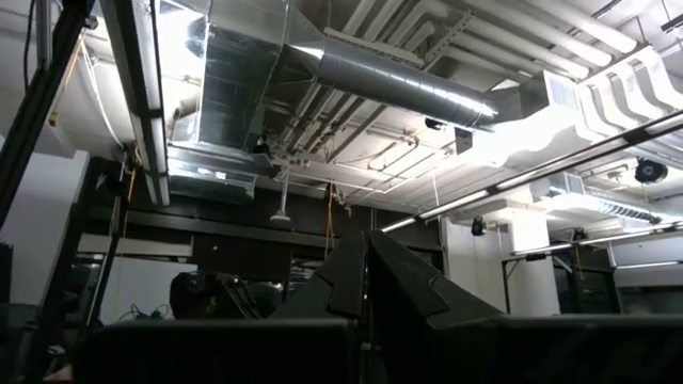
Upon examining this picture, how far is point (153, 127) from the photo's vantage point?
2.41 m

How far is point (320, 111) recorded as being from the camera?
129.34 inches

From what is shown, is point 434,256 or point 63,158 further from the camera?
point 434,256

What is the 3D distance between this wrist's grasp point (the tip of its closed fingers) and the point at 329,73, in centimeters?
214.0

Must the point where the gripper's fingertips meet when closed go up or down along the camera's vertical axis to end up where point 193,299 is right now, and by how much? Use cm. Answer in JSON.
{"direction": "down", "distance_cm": 20.4}

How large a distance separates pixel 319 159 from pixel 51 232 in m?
2.79

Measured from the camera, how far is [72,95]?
2909 millimetres

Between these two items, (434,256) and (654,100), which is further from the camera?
(434,256)

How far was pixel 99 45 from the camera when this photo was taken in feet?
8.08

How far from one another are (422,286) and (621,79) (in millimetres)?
3283

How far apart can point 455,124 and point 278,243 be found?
3.09 metres

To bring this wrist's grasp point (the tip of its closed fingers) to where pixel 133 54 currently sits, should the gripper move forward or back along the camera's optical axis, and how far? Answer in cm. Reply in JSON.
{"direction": "forward", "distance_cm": 161.4}

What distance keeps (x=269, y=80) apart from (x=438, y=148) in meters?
2.21

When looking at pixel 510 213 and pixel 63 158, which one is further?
pixel 510 213

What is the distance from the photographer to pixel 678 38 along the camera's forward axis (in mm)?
2258

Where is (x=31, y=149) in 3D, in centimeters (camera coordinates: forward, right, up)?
(65.9, -59.4, 7.3)

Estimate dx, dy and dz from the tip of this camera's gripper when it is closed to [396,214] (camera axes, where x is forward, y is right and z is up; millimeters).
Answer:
(5421, 902, -411)

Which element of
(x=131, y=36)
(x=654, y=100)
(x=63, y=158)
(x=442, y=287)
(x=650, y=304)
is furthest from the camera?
(x=650, y=304)

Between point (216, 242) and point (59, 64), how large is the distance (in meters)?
4.12

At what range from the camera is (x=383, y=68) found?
220.1 centimetres

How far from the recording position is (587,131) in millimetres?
2605

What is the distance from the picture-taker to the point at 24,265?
3.19 meters

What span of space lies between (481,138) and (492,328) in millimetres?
3232

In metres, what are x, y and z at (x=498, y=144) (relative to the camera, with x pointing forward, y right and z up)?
(3.012, 1.397, 0.380)

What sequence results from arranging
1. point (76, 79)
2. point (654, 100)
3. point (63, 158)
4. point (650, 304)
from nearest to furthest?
1. point (654, 100)
2. point (76, 79)
3. point (63, 158)
4. point (650, 304)

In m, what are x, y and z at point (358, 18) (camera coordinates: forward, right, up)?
(2.277, 0.125, 1.120)

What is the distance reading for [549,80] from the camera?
252.0 centimetres
